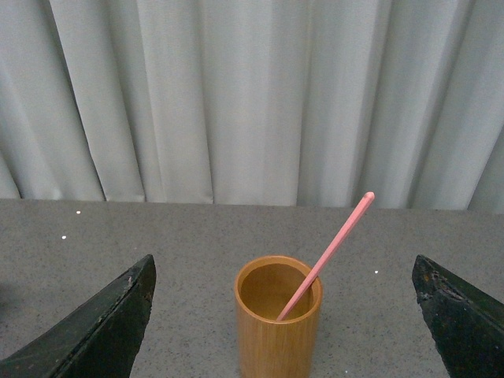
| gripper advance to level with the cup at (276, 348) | 9.4 cm. |
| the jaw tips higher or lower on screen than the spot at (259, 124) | Lower. |
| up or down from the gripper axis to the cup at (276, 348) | Down. |
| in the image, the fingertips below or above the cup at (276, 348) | Above. |
